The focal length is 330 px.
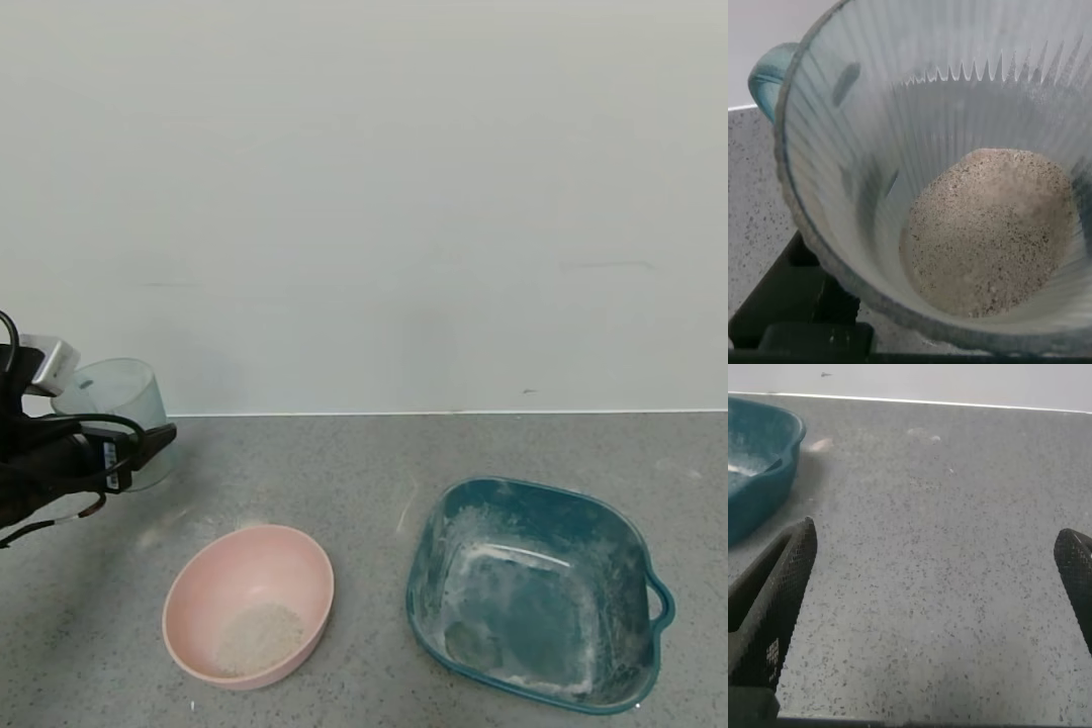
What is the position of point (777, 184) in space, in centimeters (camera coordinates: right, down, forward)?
(-12.1, 0.2, 31.7)

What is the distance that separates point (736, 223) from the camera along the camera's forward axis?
30.4 centimetres

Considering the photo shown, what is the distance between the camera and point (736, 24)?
0.285 meters

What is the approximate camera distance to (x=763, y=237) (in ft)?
0.965

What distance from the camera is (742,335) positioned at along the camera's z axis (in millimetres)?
68

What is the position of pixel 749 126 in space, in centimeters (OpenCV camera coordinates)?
(-16.3, -5.8, 35.5)

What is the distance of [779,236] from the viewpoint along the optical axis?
0.293 meters

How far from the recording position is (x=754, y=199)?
12.33 inches

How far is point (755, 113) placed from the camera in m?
0.361

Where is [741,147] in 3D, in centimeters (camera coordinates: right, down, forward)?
(-16.5, -3.4, 34.3)

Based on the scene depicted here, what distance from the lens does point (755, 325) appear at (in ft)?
0.227

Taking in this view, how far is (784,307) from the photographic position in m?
0.072
